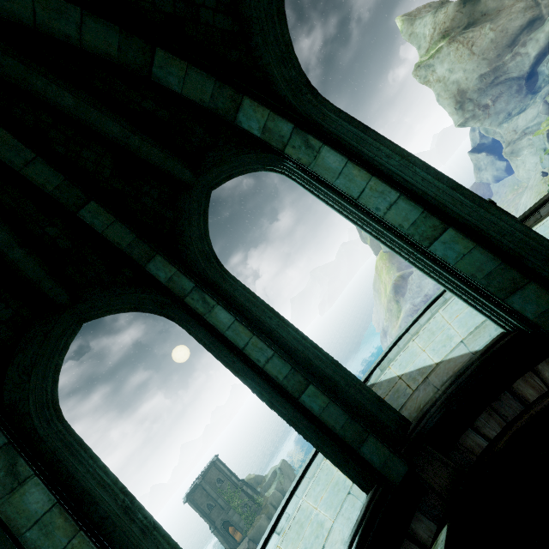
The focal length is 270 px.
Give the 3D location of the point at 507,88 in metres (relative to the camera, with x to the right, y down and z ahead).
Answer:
(28.66, -22.86, 33.78)

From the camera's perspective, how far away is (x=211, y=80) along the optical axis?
3.99 metres

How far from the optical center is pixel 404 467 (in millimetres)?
4281

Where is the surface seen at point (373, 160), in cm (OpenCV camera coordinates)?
(144, -165, 399)

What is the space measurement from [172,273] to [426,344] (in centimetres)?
588

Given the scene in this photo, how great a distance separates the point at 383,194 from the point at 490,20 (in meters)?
47.0

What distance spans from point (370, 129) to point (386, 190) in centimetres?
95

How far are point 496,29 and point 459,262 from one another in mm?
45769

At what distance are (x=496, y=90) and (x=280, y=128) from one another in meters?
46.0

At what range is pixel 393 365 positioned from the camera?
731 cm

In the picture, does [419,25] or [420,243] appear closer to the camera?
[420,243]

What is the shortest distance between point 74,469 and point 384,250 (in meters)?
71.3

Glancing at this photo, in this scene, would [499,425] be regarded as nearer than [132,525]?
No

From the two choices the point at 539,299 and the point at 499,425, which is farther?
the point at 499,425

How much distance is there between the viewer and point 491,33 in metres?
32.1

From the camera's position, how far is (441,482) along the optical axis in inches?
146

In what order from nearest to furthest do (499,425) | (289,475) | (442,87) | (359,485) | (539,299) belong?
(539,299), (499,425), (359,485), (442,87), (289,475)

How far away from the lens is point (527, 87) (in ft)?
107

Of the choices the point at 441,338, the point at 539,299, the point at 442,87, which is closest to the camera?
the point at 539,299

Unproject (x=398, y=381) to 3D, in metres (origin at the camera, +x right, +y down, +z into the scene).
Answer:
(2.91, 2.51, 6.45)

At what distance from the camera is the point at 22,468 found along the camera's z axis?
330 cm

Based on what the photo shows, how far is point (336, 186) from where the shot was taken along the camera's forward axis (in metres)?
4.26

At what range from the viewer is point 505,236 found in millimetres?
3660
